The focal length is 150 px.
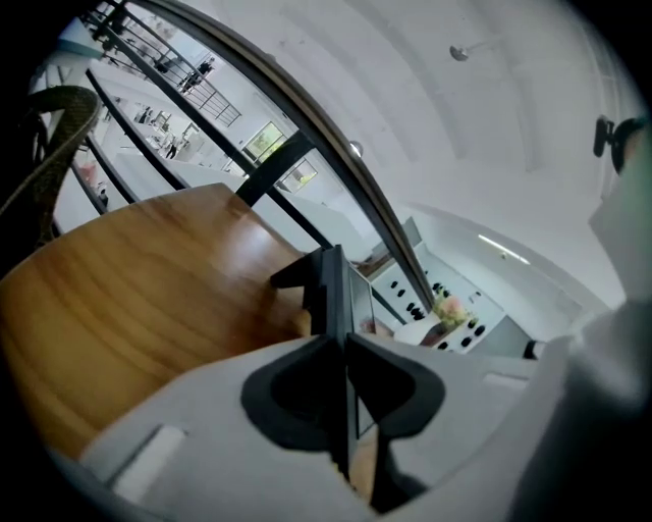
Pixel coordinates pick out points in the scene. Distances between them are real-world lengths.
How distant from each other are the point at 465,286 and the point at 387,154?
4.692 metres

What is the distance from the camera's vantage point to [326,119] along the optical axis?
31.1cm

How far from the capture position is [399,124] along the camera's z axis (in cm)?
322.4

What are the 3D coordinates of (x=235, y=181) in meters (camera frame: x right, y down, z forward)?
(-1.135, -0.918, 1.514)

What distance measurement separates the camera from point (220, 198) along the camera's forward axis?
0.218 m

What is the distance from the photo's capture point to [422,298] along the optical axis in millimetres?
757

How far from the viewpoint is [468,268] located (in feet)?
10.395

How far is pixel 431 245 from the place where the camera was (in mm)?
4091

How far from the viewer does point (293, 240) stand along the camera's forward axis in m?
1.948

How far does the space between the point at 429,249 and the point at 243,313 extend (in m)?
5.177

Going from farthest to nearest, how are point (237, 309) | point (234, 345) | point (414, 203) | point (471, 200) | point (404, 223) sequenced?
point (404, 223)
point (414, 203)
point (471, 200)
point (237, 309)
point (234, 345)

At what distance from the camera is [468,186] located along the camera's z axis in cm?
212.2

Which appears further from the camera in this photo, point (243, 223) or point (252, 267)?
point (243, 223)

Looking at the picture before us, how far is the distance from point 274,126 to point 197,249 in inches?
277.97

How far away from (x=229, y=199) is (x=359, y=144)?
15.012 ft

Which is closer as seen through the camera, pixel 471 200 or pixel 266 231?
pixel 266 231

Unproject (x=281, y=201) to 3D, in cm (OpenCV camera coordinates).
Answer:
(-14.2, -16.4, 39.8)
